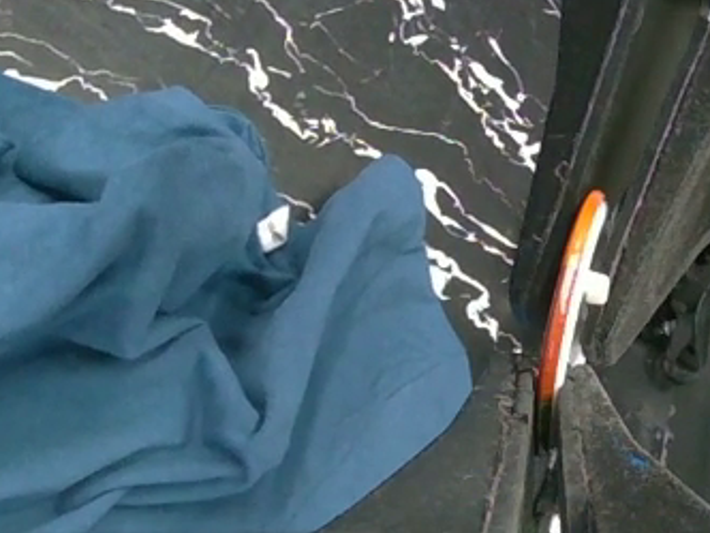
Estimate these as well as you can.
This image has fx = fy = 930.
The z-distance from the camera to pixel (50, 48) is 41.8 cm.
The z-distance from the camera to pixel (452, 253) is 48.3 cm.
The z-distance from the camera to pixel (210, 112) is 40.8 cm.
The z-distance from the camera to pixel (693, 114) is 12.6 cm.
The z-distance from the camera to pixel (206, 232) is 30.8 cm.
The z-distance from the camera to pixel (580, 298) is 13.0 cm.
